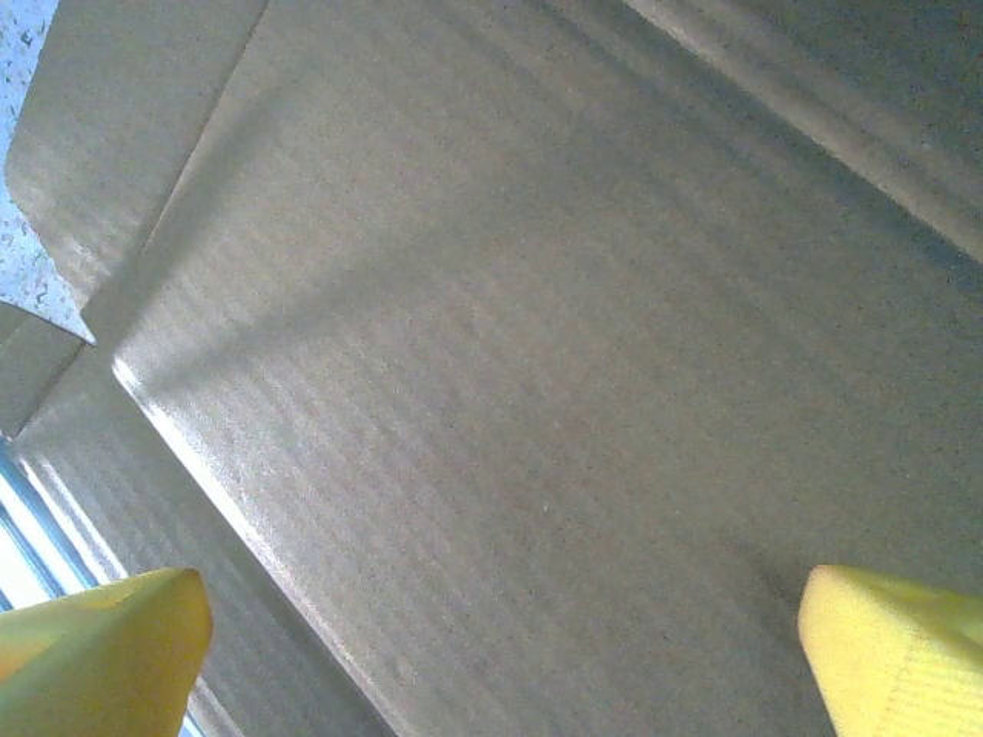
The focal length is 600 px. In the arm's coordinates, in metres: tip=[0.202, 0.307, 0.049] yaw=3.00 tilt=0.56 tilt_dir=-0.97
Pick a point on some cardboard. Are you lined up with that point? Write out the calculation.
Cardboard: at (513, 353)
Going straight down, the gripper lands at: (573, 524)
Offset right in the image ≈ -0.013 m
Offset up in the image ≈ 0.037 m
Image right, in the arm's axes = (cos(yaw), sin(yaw)) = (cos(3.00), sin(3.00)) = (-0.990, 0.141)
Image up, in the arm's axes = (-sin(yaw), cos(yaw)) = (-0.141, -0.990)
Move = offset right * image right + offset up * image up = -0.013 * (-0.990, 0.141) + 0.037 * (-0.141, -0.990) = (0.008, -0.038) m
New position = tip + move = (0.202, 0.307) + (0.008, -0.038) = (0.210, 0.269) m
Length of the move = sqrt(0.008^2 + (-0.038)^2) = 0.039 m
Lined up (within 0.02 m)? 0.039 >= 0.02, so no
